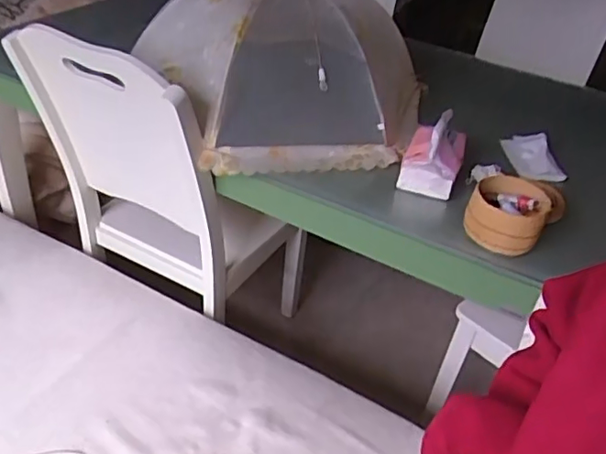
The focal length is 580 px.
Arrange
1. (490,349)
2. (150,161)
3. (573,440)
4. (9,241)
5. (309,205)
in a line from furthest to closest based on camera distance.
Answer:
(9,241), (490,349), (150,161), (309,205), (573,440)

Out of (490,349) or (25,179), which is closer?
(490,349)

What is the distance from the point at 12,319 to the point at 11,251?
0.847ft

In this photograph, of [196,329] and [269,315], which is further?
[269,315]

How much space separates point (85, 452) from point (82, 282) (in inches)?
16.75

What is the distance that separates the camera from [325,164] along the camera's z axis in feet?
3.277

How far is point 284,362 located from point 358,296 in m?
0.666

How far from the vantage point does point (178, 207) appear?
3.785 ft

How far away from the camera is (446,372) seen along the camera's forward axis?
1.297 m

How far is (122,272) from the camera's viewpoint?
4.347ft

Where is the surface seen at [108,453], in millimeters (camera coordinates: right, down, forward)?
(-307, 359, 924)

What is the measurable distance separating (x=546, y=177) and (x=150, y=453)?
836mm

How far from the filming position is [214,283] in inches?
50.02

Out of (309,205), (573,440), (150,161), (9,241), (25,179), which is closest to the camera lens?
(573,440)

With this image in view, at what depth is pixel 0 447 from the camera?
3.014 ft

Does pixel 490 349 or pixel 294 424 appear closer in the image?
pixel 294 424

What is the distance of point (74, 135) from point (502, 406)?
3.455ft

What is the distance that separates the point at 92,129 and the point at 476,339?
89.2cm

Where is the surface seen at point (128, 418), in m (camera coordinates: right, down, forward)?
(-0.293, 0.323, 0.983)

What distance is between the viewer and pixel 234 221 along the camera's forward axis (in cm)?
122.8

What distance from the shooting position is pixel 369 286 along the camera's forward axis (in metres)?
1.783

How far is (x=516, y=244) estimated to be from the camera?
84.3 cm

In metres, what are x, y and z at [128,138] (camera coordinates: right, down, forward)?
(-0.320, -0.163, 1.074)
